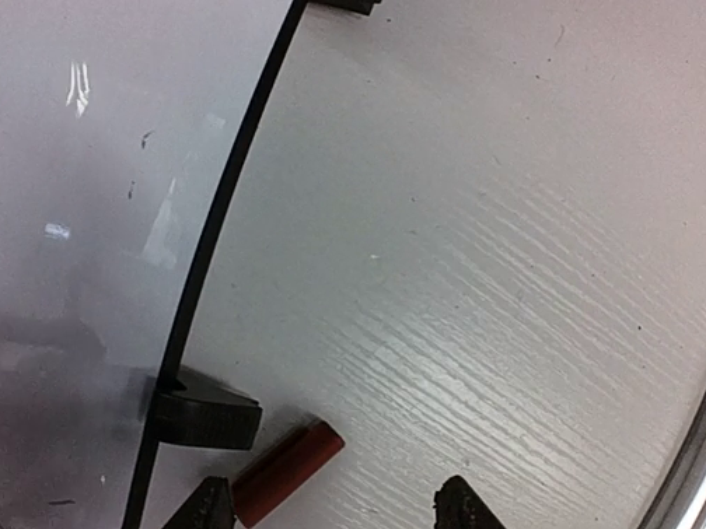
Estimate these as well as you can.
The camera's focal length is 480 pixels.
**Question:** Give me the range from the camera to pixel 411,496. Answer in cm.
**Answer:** I'd estimate 15 cm.

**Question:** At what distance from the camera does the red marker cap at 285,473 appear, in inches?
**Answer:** It's about 5 in away.

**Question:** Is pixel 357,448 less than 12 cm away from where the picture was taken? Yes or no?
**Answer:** no

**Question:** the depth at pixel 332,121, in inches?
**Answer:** About 6 in from the camera.

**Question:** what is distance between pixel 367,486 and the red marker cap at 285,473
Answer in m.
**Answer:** Best guess: 0.03 m.

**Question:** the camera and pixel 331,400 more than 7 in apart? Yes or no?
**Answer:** no

